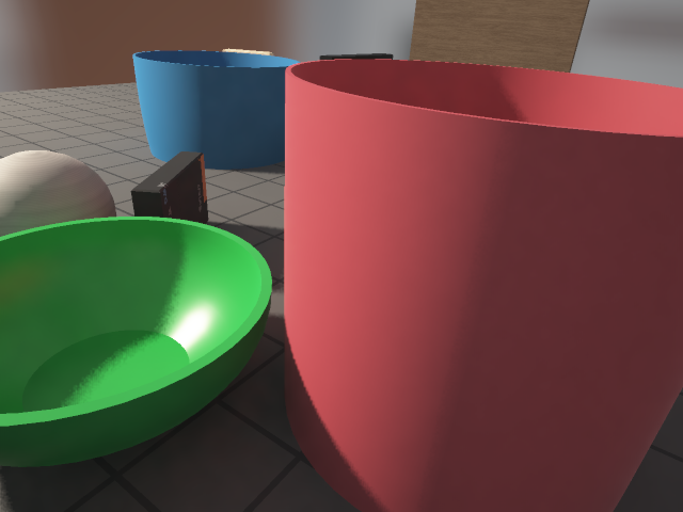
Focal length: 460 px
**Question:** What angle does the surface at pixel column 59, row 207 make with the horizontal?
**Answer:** 64 degrees

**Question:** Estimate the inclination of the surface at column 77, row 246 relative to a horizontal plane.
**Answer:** 77 degrees

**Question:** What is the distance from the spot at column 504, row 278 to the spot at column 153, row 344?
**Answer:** 14 cm

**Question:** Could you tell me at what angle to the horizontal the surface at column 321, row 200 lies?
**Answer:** 90 degrees

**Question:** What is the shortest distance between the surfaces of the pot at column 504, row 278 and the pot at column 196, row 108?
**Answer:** 21 cm

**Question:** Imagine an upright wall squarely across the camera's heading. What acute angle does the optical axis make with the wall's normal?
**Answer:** 27 degrees

